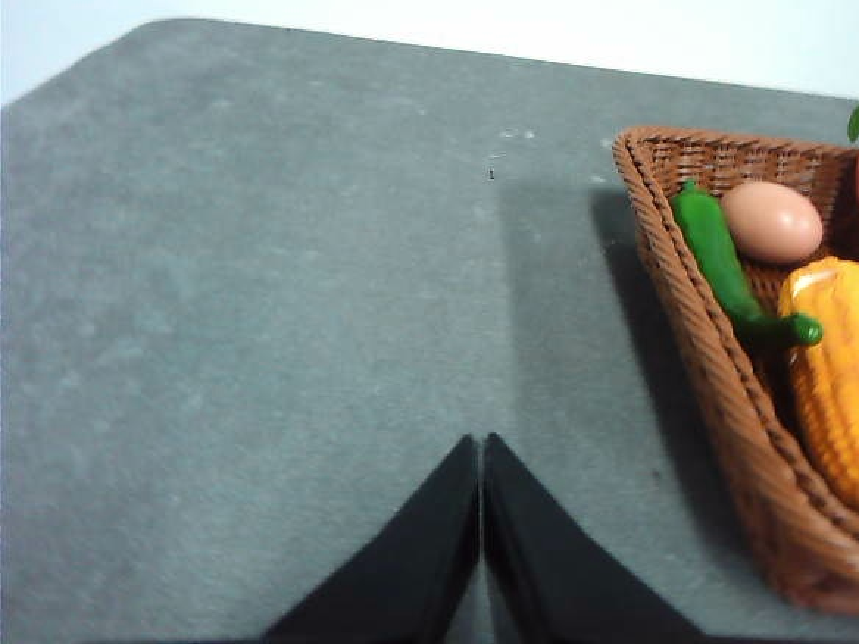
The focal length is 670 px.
lateral offset of the pinkish egg at (x=771, y=221) from the gripper fingers? Give it in cm. Tell me briefly.
About 15.9 cm right, I think.
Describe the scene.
A brown woven container holding food items, including a green pepper, a pinkish egg and yellow corn, sits at the right edge of a dark grey surface. The rest of the surface is mostly bare, and dark gripper jaws show at the bottom of the view.
left or right to line up w/ the green pepper at (x=721, y=262)? Tell me briefly.
My answer: right.
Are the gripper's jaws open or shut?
Shut or nearly shut
the depth at the brown wicker basket at (x=706, y=324)? Give it in cm. Tell me briefly.
I'd say 24.8 cm.
For this frame, decide whether the end effector is aligned with the brown wicker basket at (x=706, y=324) to within 4 cm. Yes or no?
no
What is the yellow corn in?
Basket
